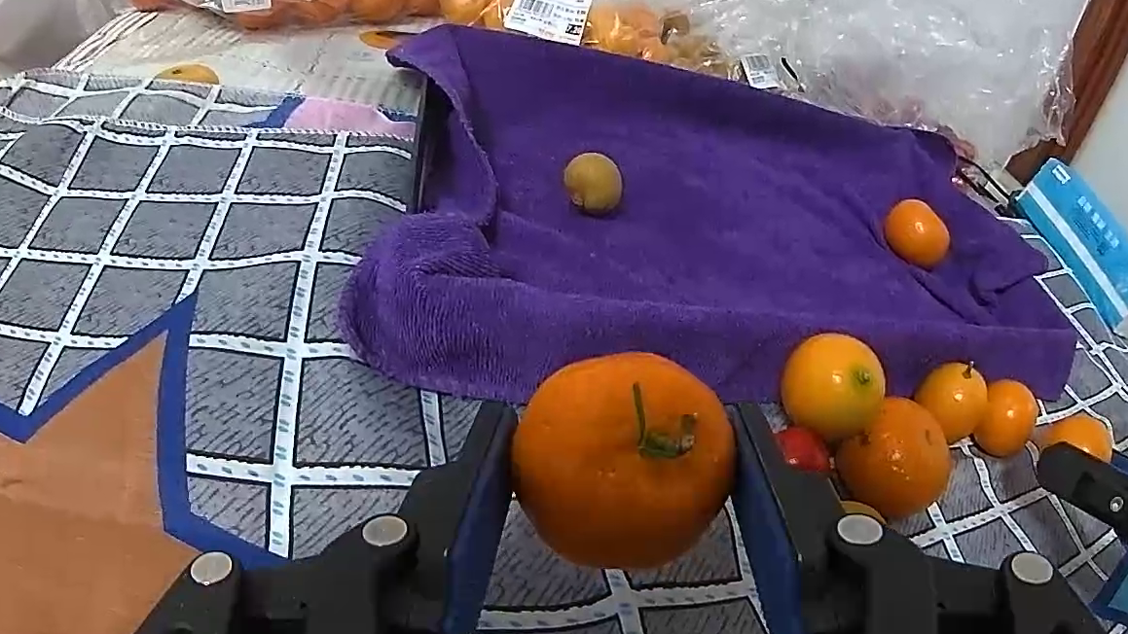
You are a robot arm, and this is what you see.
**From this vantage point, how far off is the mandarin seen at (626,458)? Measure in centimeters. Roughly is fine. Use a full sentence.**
From the viewpoint of this photo, the mandarin seen at (626,458) is 9 cm away.

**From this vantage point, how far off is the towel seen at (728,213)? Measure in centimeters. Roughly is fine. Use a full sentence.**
From the viewpoint of this photo, the towel seen at (728,213) is 29 cm away.

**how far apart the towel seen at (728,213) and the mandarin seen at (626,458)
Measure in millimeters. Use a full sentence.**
Going straight from the towel seen at (728,213) to the mandarin seen at (626,458) covers 212 mm.

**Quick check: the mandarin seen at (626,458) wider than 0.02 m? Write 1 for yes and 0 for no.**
1

